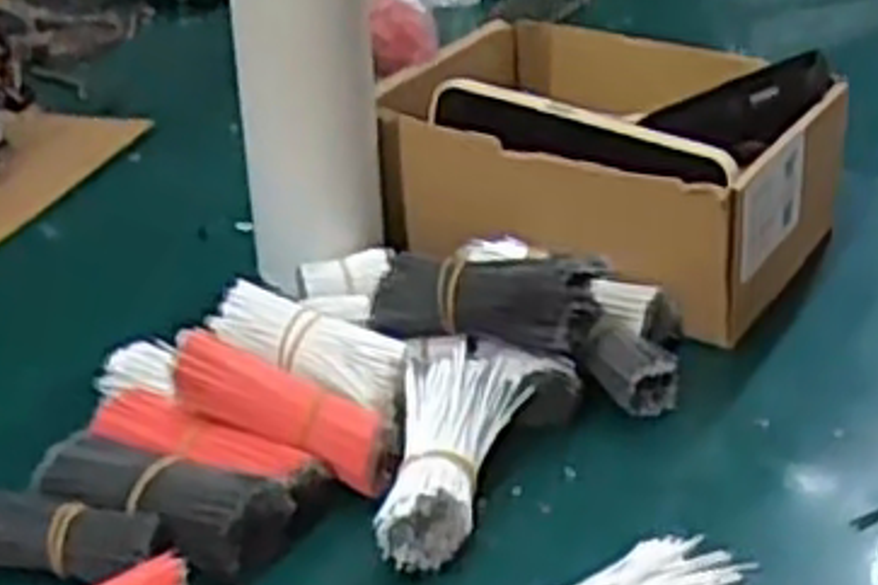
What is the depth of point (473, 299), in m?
0.56
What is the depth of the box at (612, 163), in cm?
70.8
